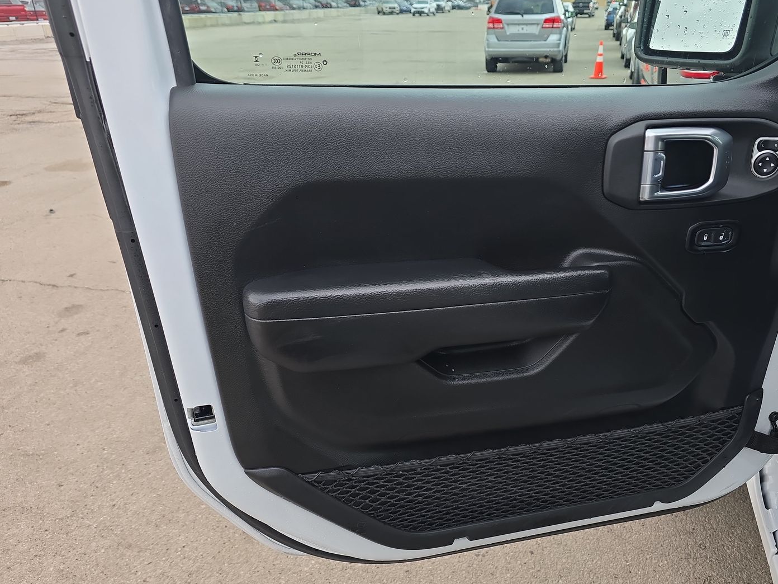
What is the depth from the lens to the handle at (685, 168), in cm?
71.5
